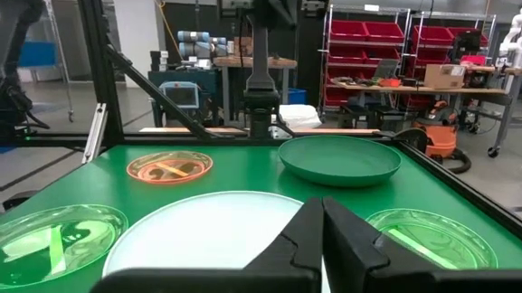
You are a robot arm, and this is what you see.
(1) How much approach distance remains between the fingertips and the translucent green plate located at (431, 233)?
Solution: 0.249 meters
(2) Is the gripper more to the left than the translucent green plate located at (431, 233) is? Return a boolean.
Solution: True
